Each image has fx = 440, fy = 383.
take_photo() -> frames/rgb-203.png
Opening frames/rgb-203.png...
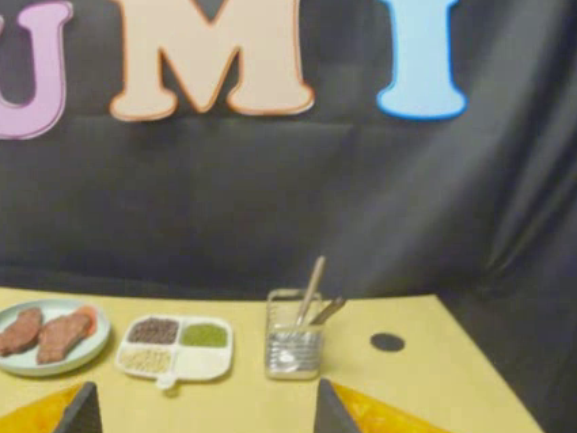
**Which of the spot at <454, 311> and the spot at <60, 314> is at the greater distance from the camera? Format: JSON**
{"answer": "spot at <454, 311>"}

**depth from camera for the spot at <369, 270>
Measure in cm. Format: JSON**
{"answer_cm": 83.3}

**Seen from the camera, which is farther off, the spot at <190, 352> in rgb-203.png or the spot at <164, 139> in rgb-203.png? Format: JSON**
{"answer": "spot at <164, 139> in rgb-203.png"}

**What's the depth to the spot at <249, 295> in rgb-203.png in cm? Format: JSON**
{"answer_cm": 85.9}

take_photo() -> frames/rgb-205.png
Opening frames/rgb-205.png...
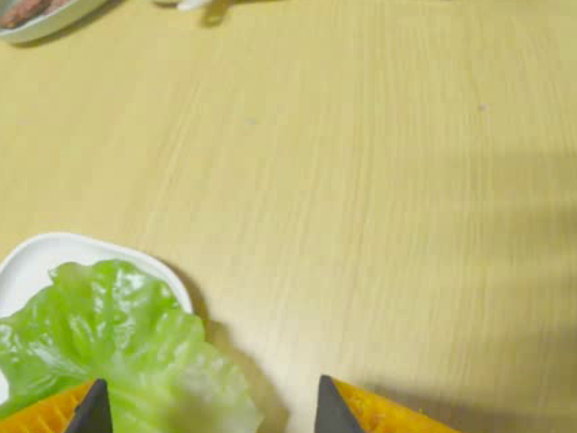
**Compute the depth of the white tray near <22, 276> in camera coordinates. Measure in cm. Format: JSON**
{"answer_cm": 23.0}

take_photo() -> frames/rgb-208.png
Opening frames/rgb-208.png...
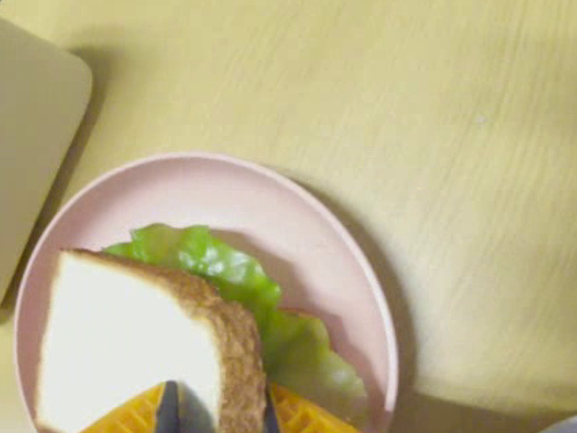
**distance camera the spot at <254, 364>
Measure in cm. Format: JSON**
{"answer_cm": 12.7}

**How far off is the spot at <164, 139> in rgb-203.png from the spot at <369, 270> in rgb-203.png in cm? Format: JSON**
{"answer_cm": 46.9}

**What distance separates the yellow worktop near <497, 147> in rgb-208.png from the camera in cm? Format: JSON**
{"answer_cm": 17.4}

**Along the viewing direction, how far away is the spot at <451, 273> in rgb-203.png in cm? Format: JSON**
{"answer_cm": 83.5}

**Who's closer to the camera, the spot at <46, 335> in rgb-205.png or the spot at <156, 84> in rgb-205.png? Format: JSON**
{"answer": "spot at <46, 335> in rgb-205.png"}

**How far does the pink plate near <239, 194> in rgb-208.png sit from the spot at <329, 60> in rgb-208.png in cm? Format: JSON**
{"answer_cm": 9.5}

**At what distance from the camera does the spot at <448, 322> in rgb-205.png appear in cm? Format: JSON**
{"answer_cm": 18.2}

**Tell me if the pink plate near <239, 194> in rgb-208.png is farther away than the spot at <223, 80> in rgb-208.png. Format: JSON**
{"answer": false}

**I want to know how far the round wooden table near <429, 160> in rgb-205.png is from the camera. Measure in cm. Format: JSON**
{"answer_cm": 22.7}

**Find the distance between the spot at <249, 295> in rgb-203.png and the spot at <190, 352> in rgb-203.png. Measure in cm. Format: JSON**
{"answer_cm": 28.7}

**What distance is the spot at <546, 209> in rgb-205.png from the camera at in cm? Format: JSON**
{"answer_cm": 20.0}

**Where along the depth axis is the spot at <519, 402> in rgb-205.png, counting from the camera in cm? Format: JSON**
{"answer_cm": 15.5}

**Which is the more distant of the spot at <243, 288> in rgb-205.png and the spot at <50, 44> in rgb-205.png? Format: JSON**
{"answer": "spot at <50, 44> in rgb-205.png"}

